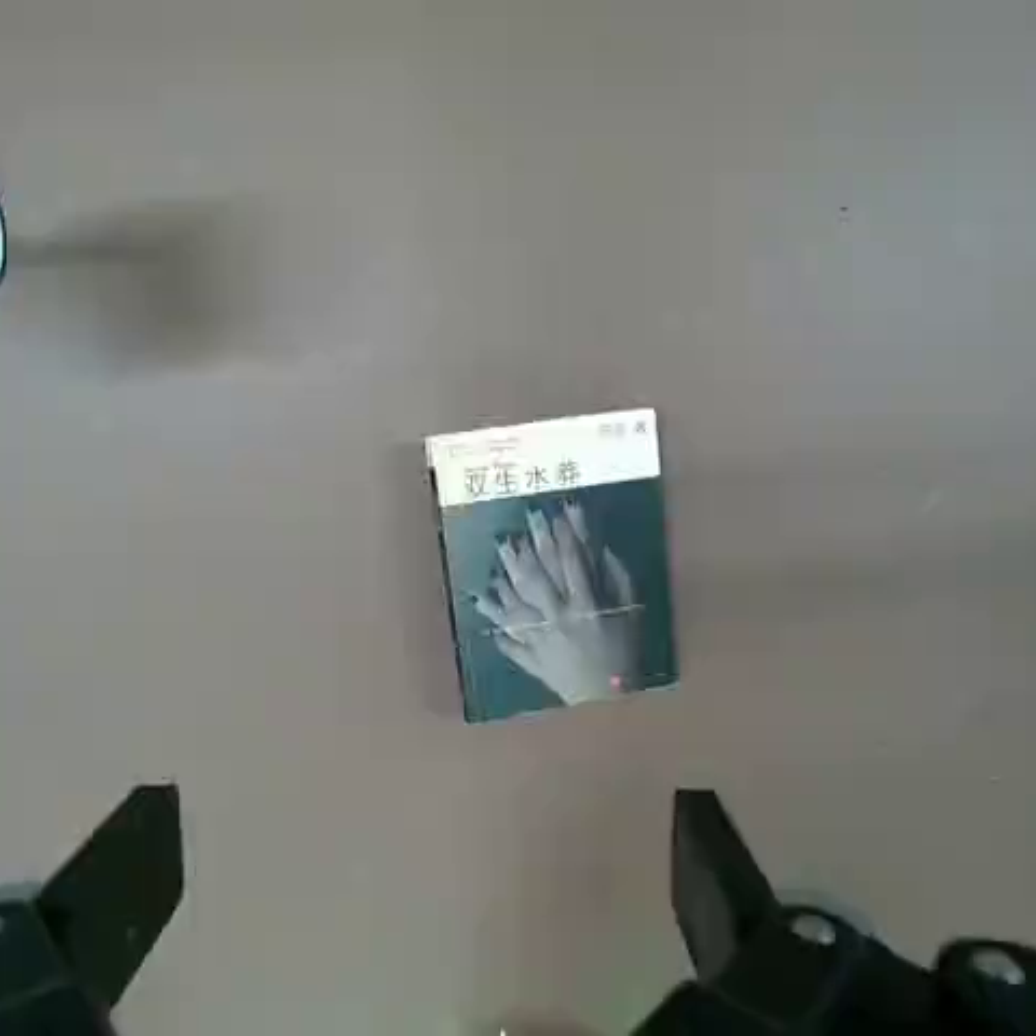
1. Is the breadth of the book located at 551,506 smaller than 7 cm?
No
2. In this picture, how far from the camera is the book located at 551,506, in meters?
0.600
